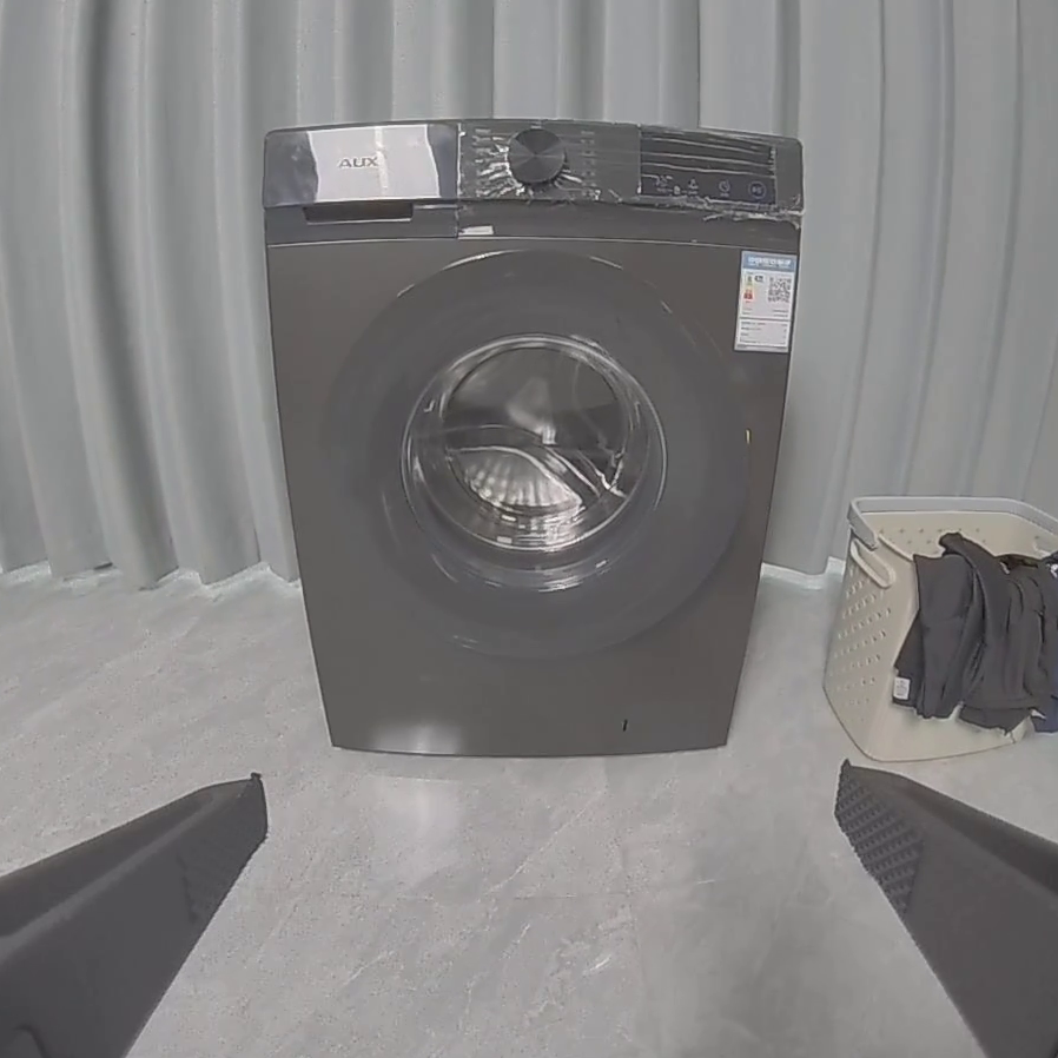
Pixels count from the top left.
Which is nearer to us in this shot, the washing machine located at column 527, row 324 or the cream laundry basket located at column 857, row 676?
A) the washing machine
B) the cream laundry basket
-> A
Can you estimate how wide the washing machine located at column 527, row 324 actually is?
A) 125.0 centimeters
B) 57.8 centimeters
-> B
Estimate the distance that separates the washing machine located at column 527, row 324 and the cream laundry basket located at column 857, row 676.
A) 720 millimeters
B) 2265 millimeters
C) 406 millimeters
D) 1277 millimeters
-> A
